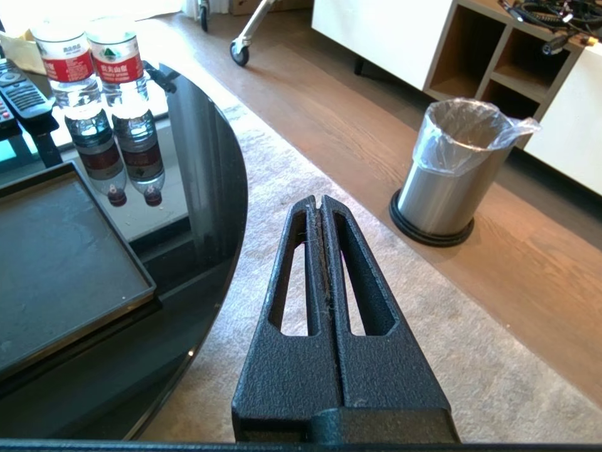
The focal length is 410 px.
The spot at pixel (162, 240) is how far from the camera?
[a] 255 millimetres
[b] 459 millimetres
b

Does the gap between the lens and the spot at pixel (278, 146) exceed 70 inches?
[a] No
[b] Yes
a

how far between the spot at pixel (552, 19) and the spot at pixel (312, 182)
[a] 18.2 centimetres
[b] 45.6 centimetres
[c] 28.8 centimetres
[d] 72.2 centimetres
d

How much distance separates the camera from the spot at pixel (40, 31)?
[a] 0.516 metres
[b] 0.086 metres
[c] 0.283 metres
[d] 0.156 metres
a

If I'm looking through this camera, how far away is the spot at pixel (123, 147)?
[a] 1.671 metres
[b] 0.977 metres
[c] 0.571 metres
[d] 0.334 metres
c

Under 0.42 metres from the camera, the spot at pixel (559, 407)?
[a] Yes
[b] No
b

